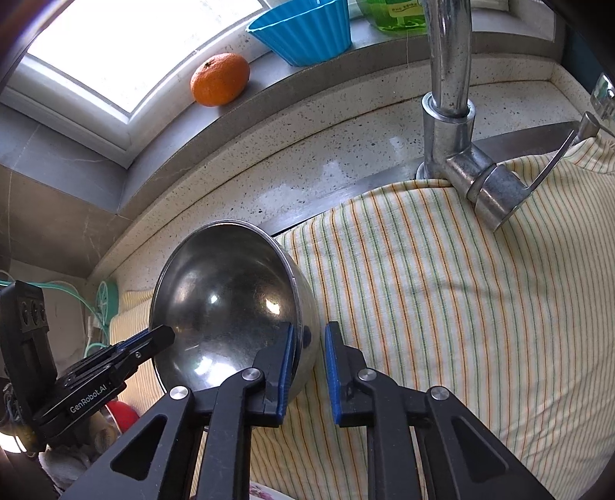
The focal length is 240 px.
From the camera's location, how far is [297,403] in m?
0.171

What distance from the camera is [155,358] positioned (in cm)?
15.4

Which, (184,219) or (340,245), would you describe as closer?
(340,245)

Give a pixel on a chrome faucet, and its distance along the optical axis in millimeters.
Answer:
(454,127), 106 millimeters

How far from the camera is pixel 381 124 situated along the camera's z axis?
0.764ft

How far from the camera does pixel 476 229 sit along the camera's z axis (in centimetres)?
14.5

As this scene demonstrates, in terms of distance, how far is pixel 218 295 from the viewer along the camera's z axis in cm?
18.7

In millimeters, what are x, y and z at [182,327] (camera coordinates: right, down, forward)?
(-109, 52, 179)

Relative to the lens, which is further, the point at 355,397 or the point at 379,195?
the point at 379,195

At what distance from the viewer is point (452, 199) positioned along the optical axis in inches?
6.07

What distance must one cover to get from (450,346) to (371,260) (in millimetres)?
88

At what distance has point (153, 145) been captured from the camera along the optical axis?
29.7 centimetres

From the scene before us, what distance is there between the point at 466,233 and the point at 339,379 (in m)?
0.144

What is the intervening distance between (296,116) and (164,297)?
9.30 inches

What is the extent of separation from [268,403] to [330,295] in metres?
0.121

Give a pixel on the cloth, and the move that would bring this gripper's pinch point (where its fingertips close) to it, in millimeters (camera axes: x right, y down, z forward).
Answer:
(461, 308), offset (106, -8, 11)

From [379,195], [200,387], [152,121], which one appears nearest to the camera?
[200,387]

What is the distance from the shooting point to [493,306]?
0.428ft

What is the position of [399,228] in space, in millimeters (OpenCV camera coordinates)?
(69, -29, 169)
